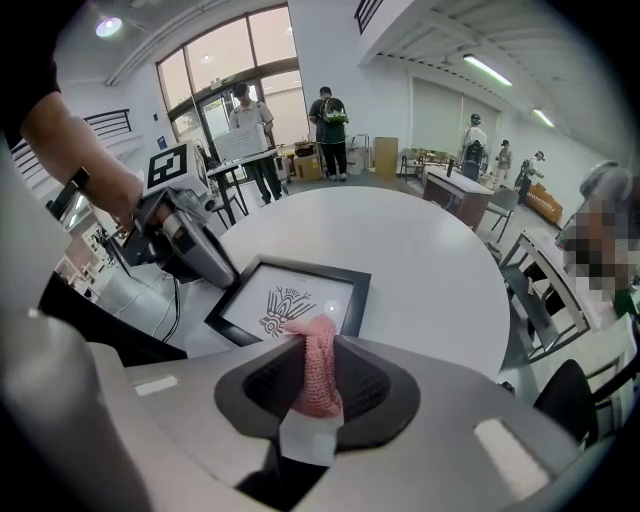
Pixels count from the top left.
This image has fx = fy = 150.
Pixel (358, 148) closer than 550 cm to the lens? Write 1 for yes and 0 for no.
1
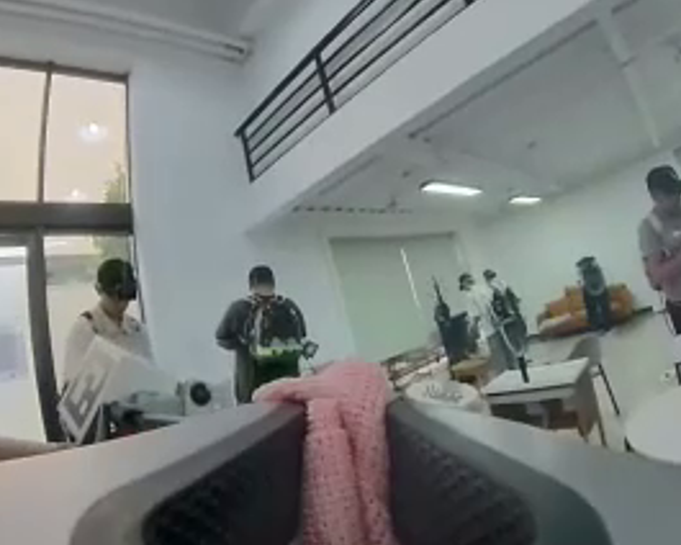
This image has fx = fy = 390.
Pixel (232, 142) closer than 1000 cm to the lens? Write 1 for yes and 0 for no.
1
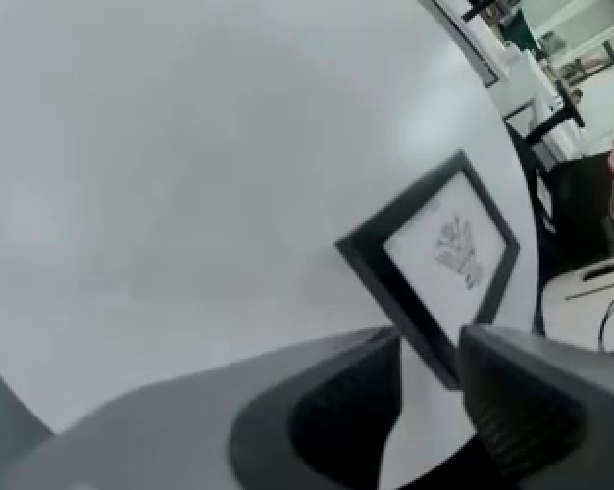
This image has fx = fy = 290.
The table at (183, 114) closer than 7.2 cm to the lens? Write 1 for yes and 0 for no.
0
